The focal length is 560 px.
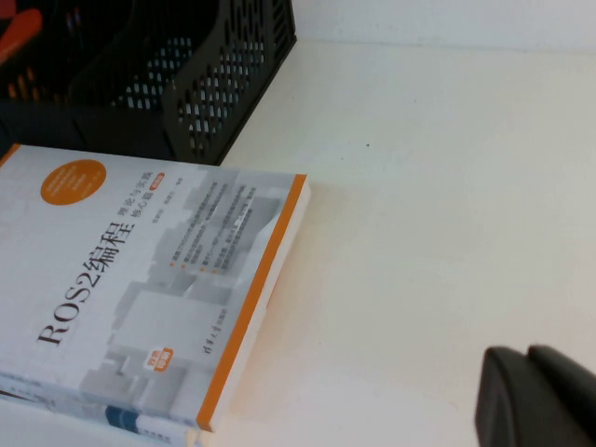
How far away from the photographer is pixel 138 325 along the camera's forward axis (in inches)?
13.90

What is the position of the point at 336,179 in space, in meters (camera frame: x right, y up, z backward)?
(0.035, 0.049, -0.483)

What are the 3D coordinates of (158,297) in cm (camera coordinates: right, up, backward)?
(-8.8, -4.0, -36.5)

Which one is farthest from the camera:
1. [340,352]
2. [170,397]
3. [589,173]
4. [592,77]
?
[592,77]

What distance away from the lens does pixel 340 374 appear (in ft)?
1.193

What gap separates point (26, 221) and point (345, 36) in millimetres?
379

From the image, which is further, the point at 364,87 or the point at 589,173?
the point at 364,87

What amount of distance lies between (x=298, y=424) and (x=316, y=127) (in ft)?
0.945

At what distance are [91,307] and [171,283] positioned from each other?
0.174 ft

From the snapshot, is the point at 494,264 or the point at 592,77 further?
the point at 592,77

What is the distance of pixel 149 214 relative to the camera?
0.417 meters

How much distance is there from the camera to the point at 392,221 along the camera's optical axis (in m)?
0.444

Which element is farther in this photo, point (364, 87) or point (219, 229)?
point (364, 87)

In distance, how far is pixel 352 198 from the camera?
46.5 centimetres

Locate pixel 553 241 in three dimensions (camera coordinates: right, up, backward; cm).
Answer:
(18.6, -0.4, -41.1)

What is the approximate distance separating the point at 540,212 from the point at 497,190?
0.037 m

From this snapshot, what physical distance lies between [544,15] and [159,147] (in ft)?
1.253

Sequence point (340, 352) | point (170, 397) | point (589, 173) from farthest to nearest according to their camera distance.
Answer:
point (589, 173) → point (340, 352) → point (170, 397)

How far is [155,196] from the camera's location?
429 mm

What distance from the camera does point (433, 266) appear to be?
410 mm

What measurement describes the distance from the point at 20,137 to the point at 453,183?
0.373m

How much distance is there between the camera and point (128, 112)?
426 millimetres

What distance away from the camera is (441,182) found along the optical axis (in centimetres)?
46.4
